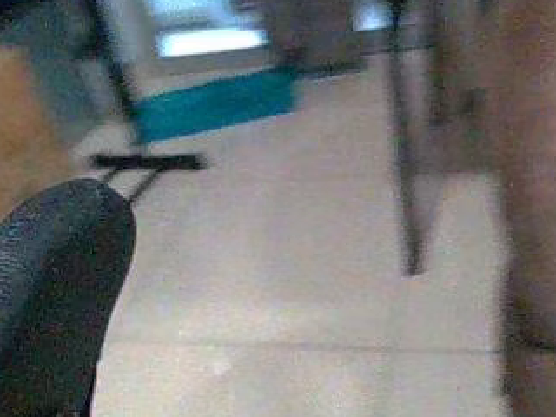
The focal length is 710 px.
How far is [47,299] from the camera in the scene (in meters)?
0.072

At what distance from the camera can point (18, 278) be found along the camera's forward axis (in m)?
0.071

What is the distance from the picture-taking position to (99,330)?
0.282ft

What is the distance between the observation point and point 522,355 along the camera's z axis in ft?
2.247

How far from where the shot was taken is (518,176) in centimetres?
57.8
